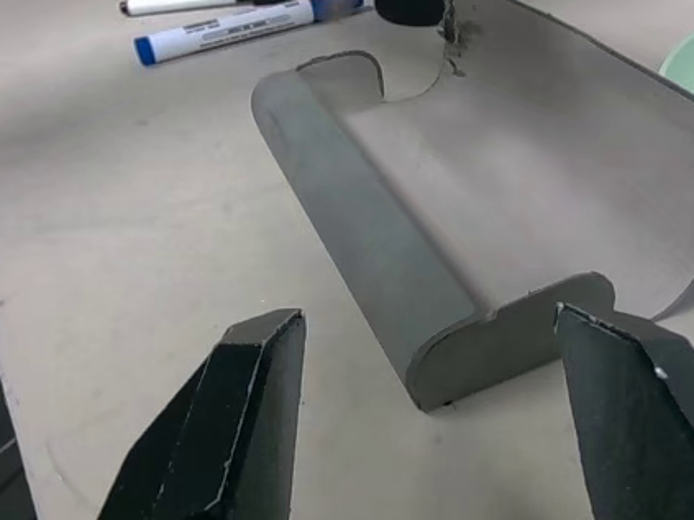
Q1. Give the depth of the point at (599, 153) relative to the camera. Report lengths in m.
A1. That's 0.208m.

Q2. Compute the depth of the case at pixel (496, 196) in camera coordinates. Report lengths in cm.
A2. Close to 23.0cm.

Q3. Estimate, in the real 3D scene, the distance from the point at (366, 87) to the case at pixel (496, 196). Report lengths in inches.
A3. Somewhere around 3.4in.

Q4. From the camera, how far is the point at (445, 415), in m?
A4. Its depth is about 0.169m.

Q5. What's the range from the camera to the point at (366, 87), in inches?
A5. 11.2in from the camera.

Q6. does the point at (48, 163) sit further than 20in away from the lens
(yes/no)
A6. no

